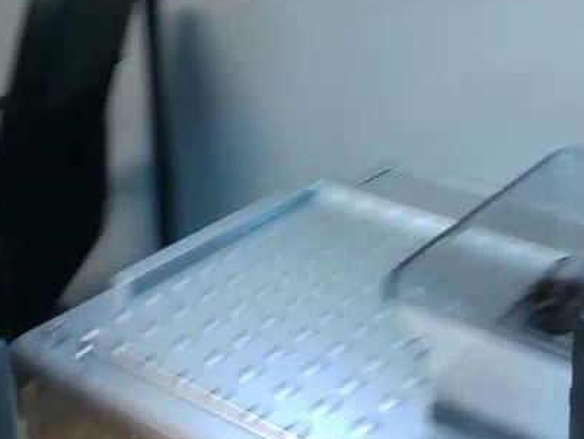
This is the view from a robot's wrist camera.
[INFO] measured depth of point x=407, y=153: 135.6 centimeters
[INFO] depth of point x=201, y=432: 32.4 centimeters
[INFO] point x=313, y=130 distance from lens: 145.4 centimeters
